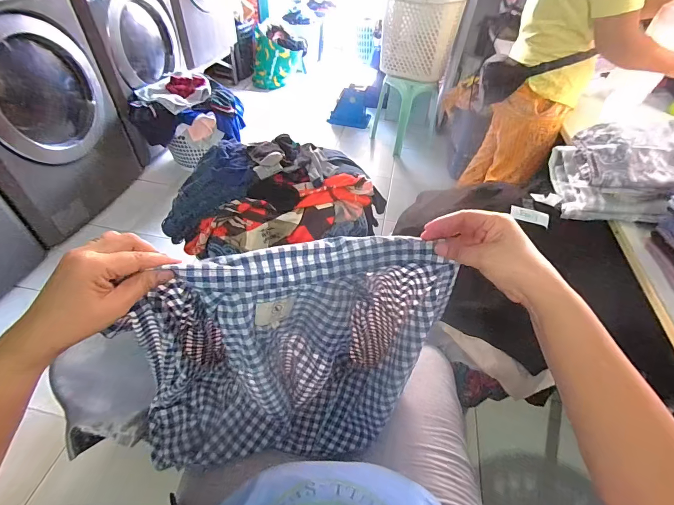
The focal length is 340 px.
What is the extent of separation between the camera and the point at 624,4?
2.669 ft

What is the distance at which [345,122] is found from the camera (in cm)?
247.2

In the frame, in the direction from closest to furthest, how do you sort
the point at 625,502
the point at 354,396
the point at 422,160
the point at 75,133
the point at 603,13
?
the point at 625,502, the point at 354,396, the point at 603,13, the point at 75,133, the point at 422,160

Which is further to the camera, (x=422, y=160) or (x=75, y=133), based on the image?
(x=422, y=160)

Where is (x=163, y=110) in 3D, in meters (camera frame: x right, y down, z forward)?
(-0.850, -0.693, 1.669)

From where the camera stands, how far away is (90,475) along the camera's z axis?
2.994 feet

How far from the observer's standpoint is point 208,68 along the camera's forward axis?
8.203ft

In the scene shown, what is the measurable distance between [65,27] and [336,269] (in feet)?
5.874

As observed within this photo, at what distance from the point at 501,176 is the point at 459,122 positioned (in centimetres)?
81.1

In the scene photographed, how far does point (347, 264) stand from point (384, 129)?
2400 mm

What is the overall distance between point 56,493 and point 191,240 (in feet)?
2.397

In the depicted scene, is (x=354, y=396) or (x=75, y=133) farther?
(x=75, y=133)

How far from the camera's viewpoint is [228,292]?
1.259ft

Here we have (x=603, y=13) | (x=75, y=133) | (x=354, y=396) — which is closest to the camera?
(x=354, y=396)

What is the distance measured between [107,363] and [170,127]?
1.303 m

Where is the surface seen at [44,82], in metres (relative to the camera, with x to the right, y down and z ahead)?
(-1.419, -0.827, 1.660)

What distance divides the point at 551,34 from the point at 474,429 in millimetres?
1158

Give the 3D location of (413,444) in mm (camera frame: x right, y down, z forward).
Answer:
(122, 308, 548)

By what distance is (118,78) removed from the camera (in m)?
1.709

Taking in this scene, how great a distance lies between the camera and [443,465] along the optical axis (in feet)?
1.741

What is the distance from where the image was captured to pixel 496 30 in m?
1.844

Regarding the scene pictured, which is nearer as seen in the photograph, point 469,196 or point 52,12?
point 469,196

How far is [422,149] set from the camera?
7.052ft
